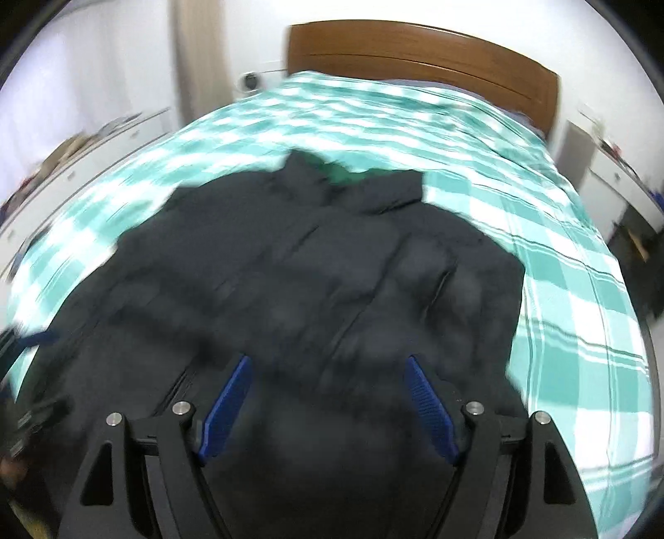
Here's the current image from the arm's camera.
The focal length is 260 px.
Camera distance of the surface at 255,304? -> Somewhere near 0.195 metres.
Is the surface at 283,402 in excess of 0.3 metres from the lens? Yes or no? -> no
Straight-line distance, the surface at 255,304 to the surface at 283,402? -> Around 0.081 metres.
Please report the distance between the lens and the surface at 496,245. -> It's roughly 0.258 metres from the lens.
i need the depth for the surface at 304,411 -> The surface at 304,411 sits about 0.144 metres away.
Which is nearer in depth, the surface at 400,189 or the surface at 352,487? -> It looks like the surface at 352,487 is nearer.
